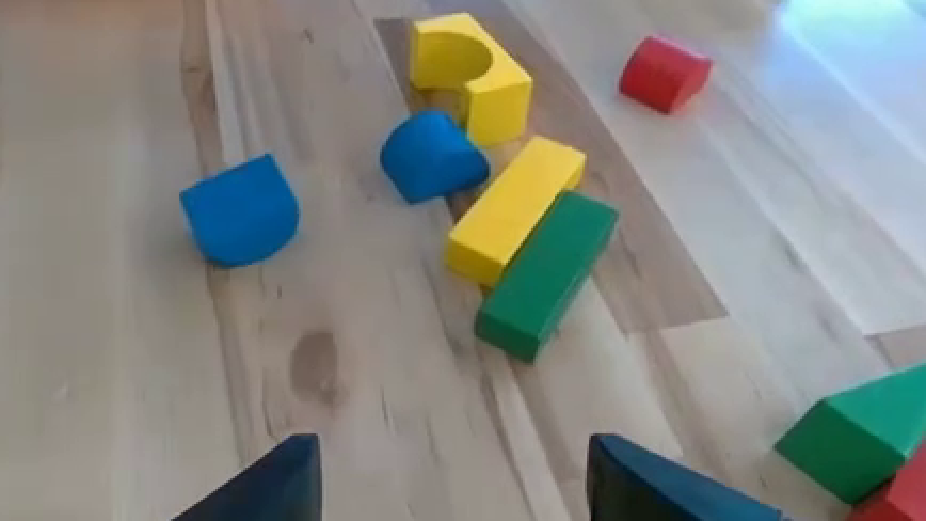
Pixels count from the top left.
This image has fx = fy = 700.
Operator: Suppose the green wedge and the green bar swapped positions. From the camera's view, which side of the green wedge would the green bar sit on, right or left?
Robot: right
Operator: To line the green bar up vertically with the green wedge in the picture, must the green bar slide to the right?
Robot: yes
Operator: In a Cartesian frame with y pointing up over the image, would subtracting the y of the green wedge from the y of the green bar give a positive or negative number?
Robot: positive
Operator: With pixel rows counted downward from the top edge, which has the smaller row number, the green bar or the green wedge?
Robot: the green bar
